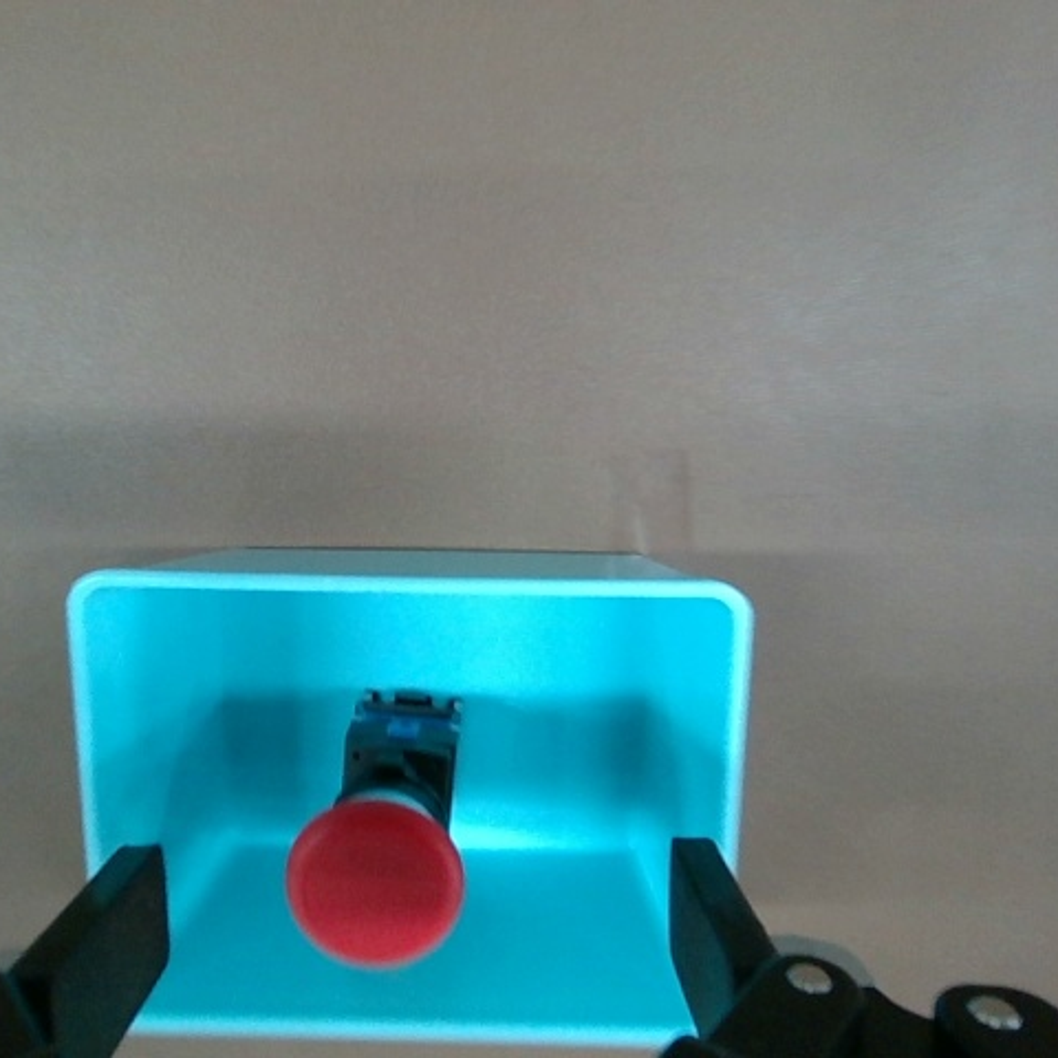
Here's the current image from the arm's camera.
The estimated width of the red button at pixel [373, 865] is 38 mm.
